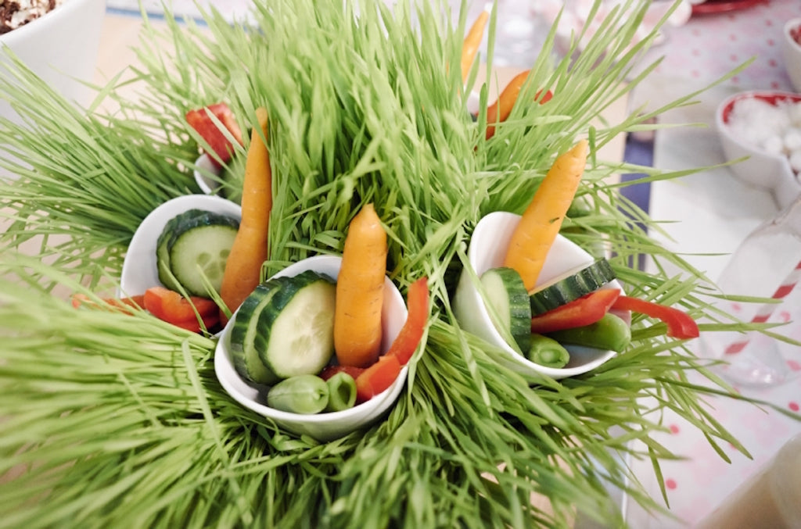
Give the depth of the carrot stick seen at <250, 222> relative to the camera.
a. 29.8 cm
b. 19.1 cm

a

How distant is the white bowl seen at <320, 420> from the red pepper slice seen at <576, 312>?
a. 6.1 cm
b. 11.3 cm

b

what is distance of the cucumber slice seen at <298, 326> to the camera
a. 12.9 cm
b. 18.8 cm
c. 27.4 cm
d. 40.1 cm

c

